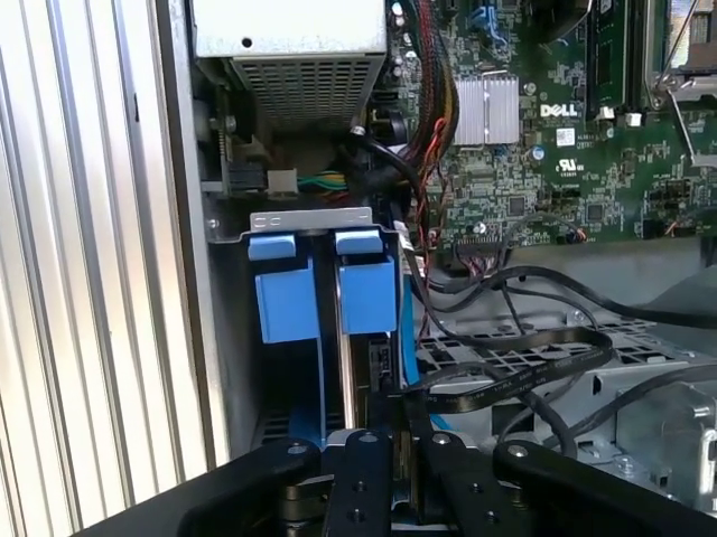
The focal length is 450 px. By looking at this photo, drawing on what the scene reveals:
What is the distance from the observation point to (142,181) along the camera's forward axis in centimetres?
30.0

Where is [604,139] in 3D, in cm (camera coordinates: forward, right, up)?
(30.6, 17.2, 9.4)

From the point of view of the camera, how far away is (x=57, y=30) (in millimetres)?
281

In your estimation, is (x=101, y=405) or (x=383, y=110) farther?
(x=101, y=405)

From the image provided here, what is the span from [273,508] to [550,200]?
28.3 cm

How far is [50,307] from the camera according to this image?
11.77 inches

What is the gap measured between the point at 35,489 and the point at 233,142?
0.302 metres

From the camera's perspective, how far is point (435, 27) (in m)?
0.219

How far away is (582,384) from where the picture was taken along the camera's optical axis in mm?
245

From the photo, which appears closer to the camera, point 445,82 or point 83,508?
point 445,82

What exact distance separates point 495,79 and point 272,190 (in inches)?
6.91

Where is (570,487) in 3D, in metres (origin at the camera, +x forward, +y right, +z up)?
(0.084, 0.041, -0.041)

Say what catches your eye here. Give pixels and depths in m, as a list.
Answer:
- disk [369, 294]: 0.166 m

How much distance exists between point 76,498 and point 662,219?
0.470 m

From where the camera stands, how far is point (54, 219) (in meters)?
0.293

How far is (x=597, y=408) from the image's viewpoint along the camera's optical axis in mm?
246

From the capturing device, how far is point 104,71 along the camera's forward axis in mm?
288

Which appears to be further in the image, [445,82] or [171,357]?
[171,357]
